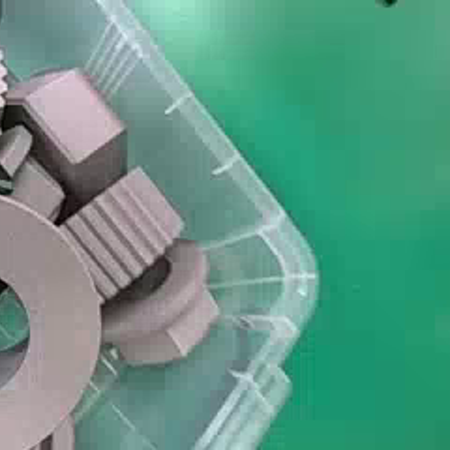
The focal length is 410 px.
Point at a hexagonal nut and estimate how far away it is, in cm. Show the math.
Pixel: (57, 105)
Edges: (34, 155), (107, 106)
Apparent span = √((107 − 34)² + (155 − 106)²) = 88 px
Actual span ≈ 5.8 cm
Depth = focal length × actual span ÷ apparent span = 410 × 5.8 ÷ 88 = 27.0 cm
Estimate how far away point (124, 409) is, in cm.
28.1
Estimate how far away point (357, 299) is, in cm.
47.5
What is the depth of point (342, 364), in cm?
44.4
